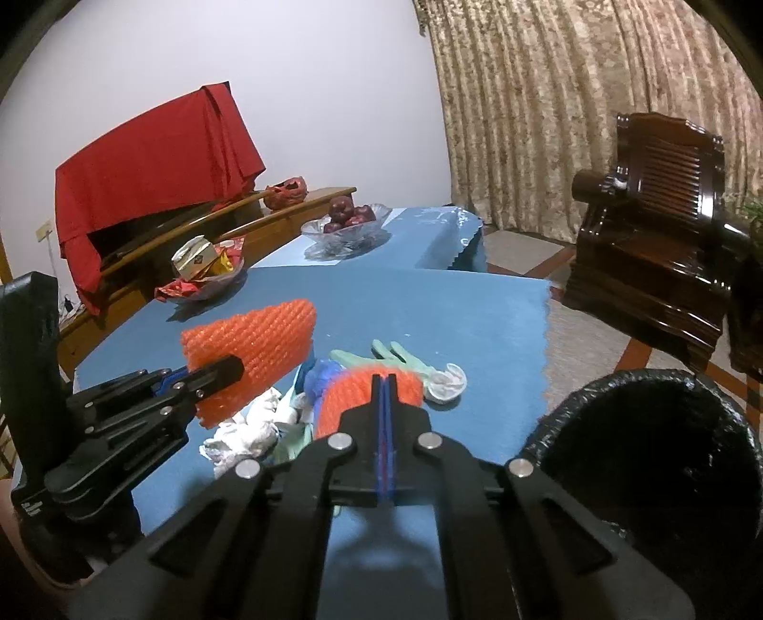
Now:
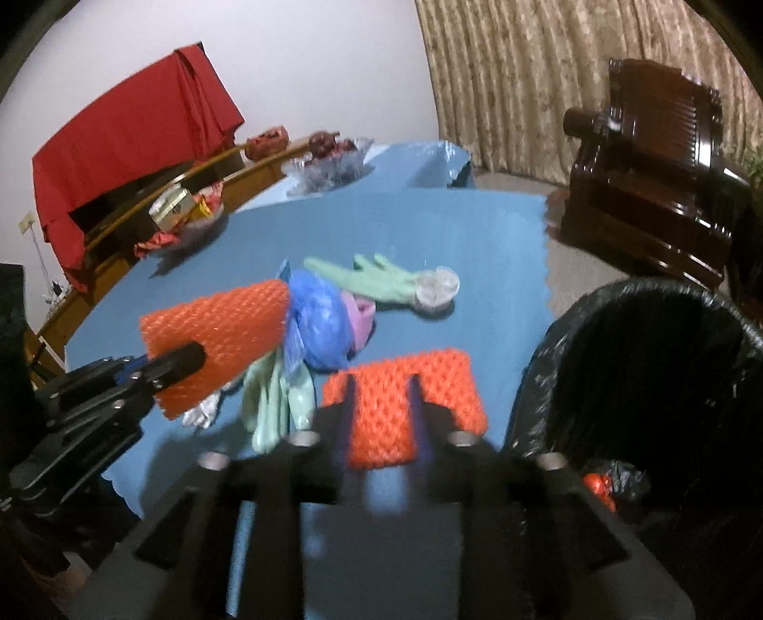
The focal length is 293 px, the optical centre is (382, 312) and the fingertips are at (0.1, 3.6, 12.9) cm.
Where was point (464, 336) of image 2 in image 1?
[468, 429]
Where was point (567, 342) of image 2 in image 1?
[552, 439]
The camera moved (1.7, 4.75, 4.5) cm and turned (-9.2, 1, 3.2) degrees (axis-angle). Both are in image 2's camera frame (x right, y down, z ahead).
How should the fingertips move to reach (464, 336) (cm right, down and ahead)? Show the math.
Same point in image 1: (468, 429)
Lens distortion: too large to triangulate
Depth by eye: about 25.7 cm
Right of the camera: about 7.4 cm
Down from the camera: about 2.2 cm
Offset = (right, down, depth) - fingertips = (7.4, 2.2, 25.7) - (0.1, 3.6, 12.9) = (7.3, -1.4, 12.8) cm
Is that point where the fingertips would close? no
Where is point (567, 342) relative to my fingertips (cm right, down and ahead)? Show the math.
Same point in image 1: (552, 439)
Lens distortion: too large to triangulate
Depth by eye: about 18.5 cm
Right of the camera: about 13.7 cm
Down from the camera: about 2.2 cm
Offset = (right, down, depth) - fingertips = (13.7, 2.2, 18.5) - (0.1, 3.6, 12.9) = (13.6, -1.4, 5.6) cm
Is that point where the fingertips would close? no
